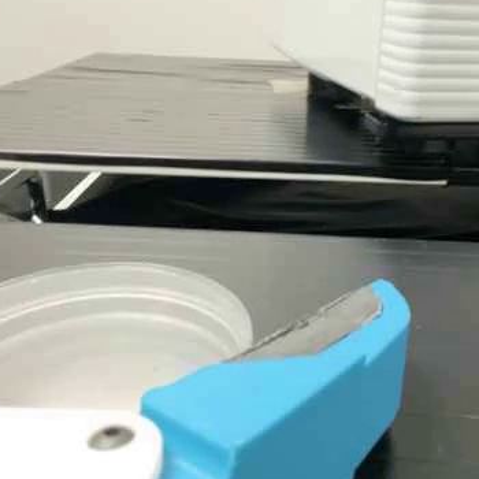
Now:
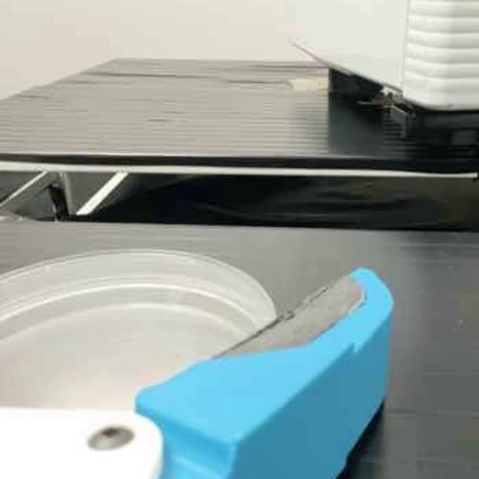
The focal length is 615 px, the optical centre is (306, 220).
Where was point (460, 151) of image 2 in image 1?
[431, 159]
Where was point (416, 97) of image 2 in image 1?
[388, 109]
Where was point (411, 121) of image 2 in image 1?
[383, 129]
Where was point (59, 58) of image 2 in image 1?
[37, 49]
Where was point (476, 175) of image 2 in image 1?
[446, 183]
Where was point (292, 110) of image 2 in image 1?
[271, 112]
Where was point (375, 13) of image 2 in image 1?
[352, 23]
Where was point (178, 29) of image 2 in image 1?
[158, 24]
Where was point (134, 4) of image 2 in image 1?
out of view
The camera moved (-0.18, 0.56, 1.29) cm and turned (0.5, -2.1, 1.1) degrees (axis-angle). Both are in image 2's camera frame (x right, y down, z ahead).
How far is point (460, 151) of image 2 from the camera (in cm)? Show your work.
Same point in image 1: (431, 159)
Lens distortion: small
Without the rotation = (431, 159) rotated by (-0.5, 2.1, -1.1) degrees = (453, 161)
Disparity in y = 161 − 151 = 10 px
Pixels from centre = 161 − 220 = -59 px
Depth = (focal length × move down − pixels from centre × move ahead) ÷ disparity = (615 × 0.56 − (-59) × 1.29) ÷ 10 = (344.4 − (-76.11)) ÷ 10 = 420.51 ÷ 10 = 42.1 cm
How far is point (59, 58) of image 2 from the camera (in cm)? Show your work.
Same point in image 1: (37, 49)
Lens distortion: small
Without the rotation = (37, 49) rotated by (-0.5, 2.1, -1.1) degrees = (61, 62)
Disparity in y = 62 − 58 = 4 px, too small to triangulate
Estimated depth ≈ 105.2 cm
